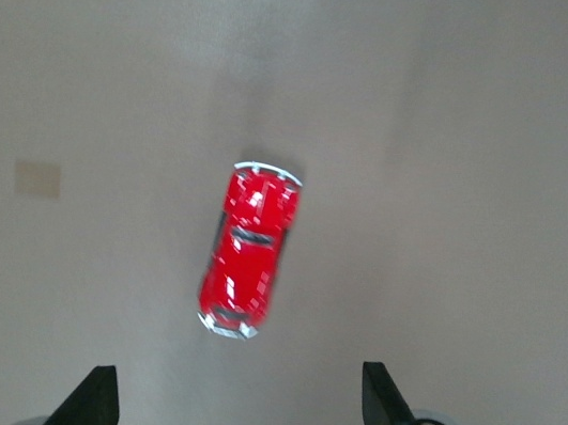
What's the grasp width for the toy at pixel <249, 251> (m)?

approx. 0.042 m

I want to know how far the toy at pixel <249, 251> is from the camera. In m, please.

approx. 0.255 m

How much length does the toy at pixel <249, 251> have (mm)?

approx. 116 mm

